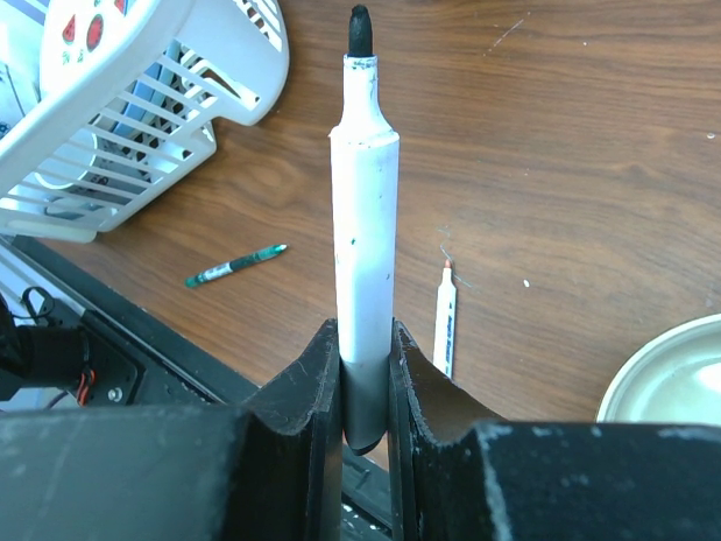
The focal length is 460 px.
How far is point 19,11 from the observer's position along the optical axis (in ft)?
1.77

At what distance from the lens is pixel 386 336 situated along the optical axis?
4.26 inches

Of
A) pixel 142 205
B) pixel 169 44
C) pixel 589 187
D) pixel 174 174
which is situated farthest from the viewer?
pixel 142 205

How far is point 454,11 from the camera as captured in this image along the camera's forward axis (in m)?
0.37

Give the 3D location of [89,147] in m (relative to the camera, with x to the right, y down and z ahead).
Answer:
(-0.228, -0.103, 0.387)

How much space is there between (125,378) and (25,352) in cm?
9.0

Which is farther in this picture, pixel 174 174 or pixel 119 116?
pixel 174 174

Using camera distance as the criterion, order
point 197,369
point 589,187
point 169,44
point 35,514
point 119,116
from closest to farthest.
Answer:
point 35,514, point 589,187, point 169,44, point 119,116, point 197,369

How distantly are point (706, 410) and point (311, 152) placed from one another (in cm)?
34.4

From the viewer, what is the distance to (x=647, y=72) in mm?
296

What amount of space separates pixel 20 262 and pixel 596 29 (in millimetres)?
704

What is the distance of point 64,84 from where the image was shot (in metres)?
0.32

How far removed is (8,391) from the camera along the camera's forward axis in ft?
1.40

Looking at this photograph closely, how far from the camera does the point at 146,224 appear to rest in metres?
0.51

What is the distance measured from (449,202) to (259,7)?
244 mm

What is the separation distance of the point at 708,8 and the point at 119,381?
22.53 inches

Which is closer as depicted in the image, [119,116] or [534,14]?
[534,14]

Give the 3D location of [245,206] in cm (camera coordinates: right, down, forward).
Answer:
(-11.0, -6.1, 44.2)

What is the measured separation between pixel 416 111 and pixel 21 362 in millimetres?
419

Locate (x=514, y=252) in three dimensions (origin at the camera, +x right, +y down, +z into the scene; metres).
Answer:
(0.106, -0.012, 0.315)

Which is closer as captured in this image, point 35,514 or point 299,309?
point 35,514

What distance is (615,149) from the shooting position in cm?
29.6

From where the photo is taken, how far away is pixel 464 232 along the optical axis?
33.5cm
